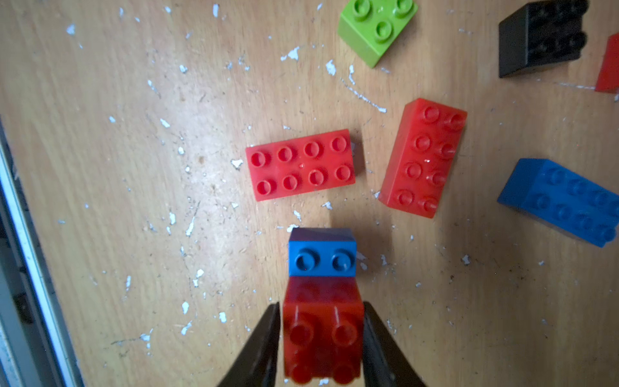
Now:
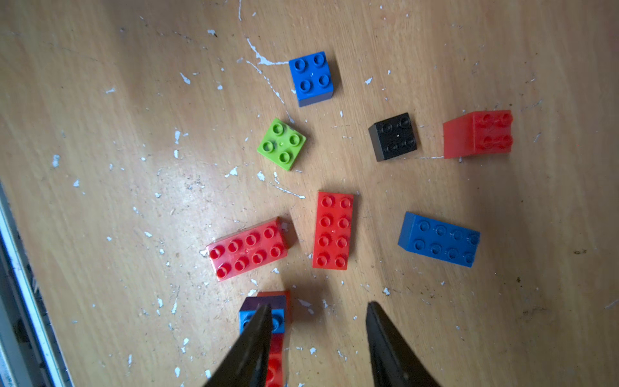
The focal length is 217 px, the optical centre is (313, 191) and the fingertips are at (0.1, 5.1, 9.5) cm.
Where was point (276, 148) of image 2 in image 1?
[372, 14]
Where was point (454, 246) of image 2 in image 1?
[589, 214]
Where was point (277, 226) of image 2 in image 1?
[348, 138]
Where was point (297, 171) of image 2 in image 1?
[382, 70]
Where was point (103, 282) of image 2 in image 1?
[100, 178]
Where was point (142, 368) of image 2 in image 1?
[143, 295]
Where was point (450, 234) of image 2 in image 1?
[587, 197]
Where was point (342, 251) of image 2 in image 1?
[432, 191]
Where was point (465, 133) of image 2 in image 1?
out of view
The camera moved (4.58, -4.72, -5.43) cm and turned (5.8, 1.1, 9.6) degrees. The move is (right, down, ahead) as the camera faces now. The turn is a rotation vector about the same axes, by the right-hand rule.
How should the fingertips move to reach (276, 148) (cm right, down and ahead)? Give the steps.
Match in image 1: (372, 14)
Lens distortion: small
Without the rotation = (372, 14) rotated by (-5.8, -1.1, -9.6) degrees = (337, 42)
Parallax in y = 42 - 148 = -106 px
Pixels from centre = 42 - 191 = -149 px
Depth = (focal length * move down - pixels from centre * move ahead) / parallax = (217 * (-4.72) - (-149) * (-5.43)) / (-106) = (-1024.24 - 809.07) / (-106) = -1833.31 / (-106) = 17.3 cm
Right of the camera ~ -2.9 cm
Down from the camera ~ -3.2 cm
From the fingertips = (right, down, depth) - fingertips = (-2.9, -3.2, 17.3) - (0.1, 5.1, 9.5) = (-3.0, -8.3, 7.8) cm
If I closed now, would that point be between the fingertips? no
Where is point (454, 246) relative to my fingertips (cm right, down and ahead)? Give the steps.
Match in image 1: (589, 214)
Lens distortion: small
Without the rotation = (589, 214) rotated by (-5.8, -1.1, -9.6) degrees = (581, 190)
Parallax in x = 581 - 454 = 127 px
Pixels from centre = 581 - 313 = 268 px
Depth = (focal length * move right - pixels from centre * move ahead) / parallax = (217 * 4.58 - 268 * (-5.43)) / 127 = (993.86 - (-1455.24)) / 127 = 2449.1 / 127 = 19.3 cm
Right of the camera ~ 12.5 cm
Down from the camera ~ 4.5 cm
From the fingertips = (right, down, depth) - fingertips = (12.5, 4.5, 19.3) - (0.1, 5.1, 9.5) = (12.4, -0.6, 9.8) cm
If I closed now, would that point be between the fingertips? no
